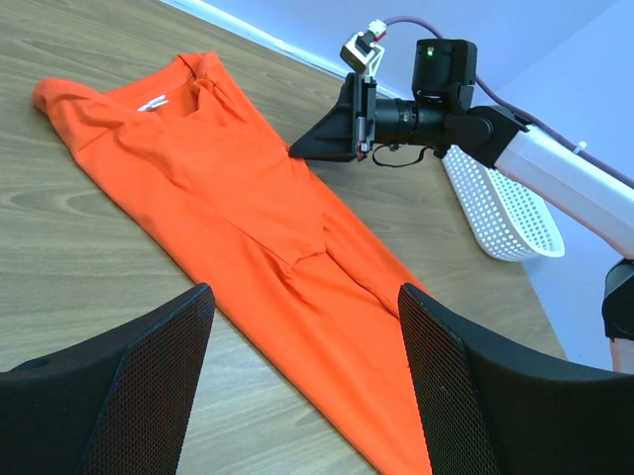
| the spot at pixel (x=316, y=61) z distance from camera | 0.680m |
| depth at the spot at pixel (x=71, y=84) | 0.322m |
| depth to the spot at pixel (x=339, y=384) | 0.385m |
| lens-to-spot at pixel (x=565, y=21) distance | 0.782m |
